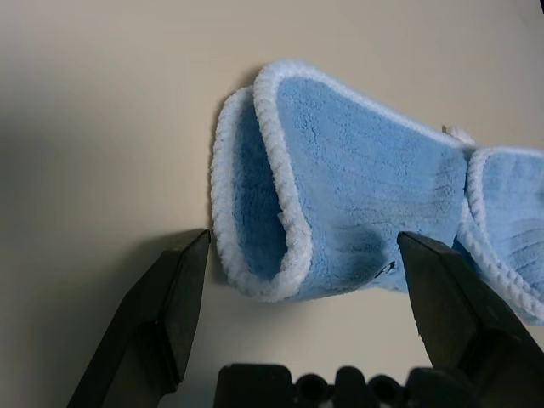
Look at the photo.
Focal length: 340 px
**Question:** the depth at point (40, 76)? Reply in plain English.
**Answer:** I'd estimate 0.118 m.

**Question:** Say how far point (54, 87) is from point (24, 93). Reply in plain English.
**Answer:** approx 0.010 m

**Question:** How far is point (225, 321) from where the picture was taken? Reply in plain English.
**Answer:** Estimated at 0.150 m.

